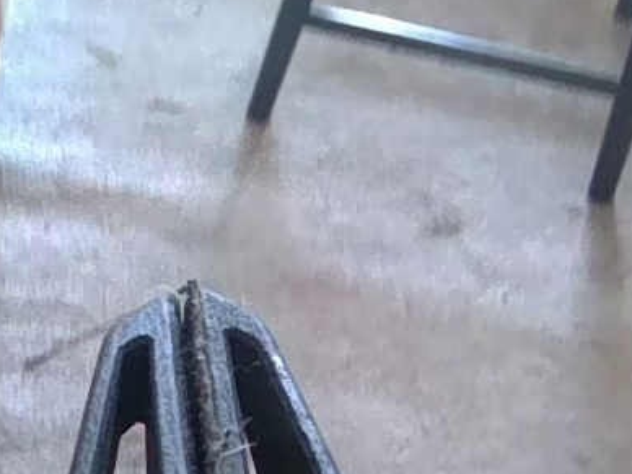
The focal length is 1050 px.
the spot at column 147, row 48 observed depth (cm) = 125.1
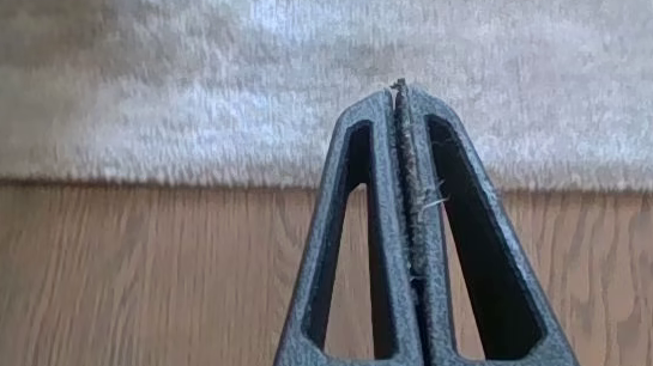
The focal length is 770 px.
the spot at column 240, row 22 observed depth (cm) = 81.2
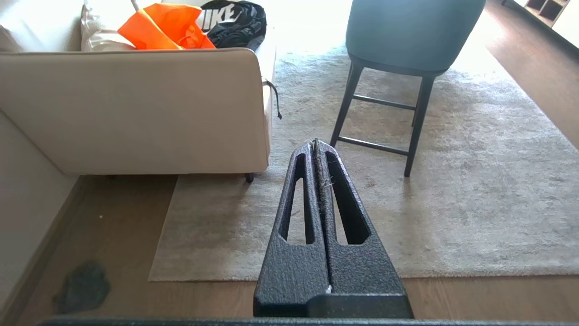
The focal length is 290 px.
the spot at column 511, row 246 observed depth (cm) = 112.5
